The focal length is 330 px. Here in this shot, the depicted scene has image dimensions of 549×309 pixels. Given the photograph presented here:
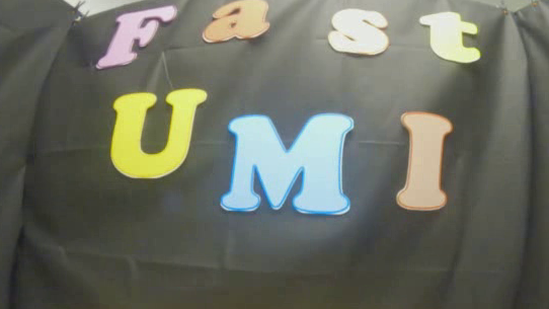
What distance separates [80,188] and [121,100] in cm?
33.2

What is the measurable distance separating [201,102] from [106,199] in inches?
16.76

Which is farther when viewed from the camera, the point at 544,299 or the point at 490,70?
the point at 490,70

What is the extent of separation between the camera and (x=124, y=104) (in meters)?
0.967

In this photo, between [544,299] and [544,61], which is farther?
[544,61]

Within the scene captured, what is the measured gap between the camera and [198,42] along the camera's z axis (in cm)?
103.1

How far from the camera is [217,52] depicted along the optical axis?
101.5 cm

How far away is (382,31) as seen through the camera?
3.191 ft

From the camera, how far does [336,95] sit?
3.020 ft

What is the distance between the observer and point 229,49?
3.329 ft

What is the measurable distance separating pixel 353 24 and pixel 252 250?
86.2cm

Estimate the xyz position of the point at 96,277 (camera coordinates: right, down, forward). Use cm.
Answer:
(-57.3, 36.8, 83.0)

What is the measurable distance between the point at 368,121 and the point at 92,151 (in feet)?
2.792

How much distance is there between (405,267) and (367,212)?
0.203 meters

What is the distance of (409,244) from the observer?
2.532 ft

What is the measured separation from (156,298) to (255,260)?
1.086ft

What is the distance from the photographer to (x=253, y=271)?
806 millimetres

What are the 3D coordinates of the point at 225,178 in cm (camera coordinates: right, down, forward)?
(-13.6, 7.1, 88.8)

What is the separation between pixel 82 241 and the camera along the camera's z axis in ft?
2.825

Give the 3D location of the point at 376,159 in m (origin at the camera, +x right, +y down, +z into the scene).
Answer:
(0.273, 0.010, 0.848)
